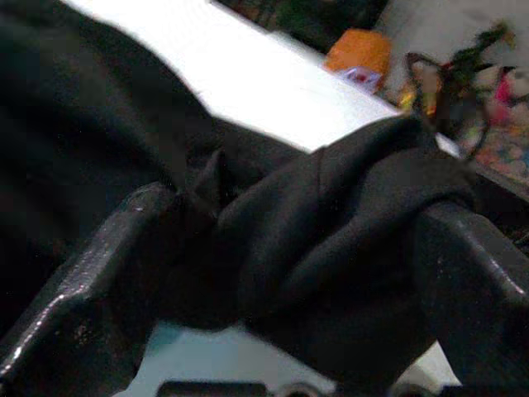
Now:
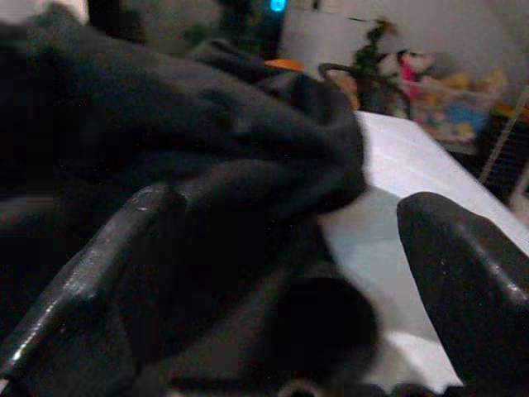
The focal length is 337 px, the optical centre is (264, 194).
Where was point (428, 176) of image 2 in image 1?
hidden
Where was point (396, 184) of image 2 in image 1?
hidden
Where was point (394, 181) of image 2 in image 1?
hidden
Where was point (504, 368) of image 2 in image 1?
on the gripper
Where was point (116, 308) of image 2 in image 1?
on the gripper
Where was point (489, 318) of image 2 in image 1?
on the gripper
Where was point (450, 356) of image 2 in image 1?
on the gripper
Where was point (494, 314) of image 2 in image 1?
on the gripper
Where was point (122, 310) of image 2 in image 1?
on the gripper
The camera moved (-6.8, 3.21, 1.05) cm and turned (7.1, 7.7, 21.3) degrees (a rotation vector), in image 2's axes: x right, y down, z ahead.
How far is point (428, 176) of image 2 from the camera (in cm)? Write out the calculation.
Match in image 1: hidden, so can't triangulate
Depth by eye ≈ 36.1 cm
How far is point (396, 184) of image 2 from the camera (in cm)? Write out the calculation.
Match in image 1: hidden, so can't triangulate
Depth by eye ≈ 32.1 cm
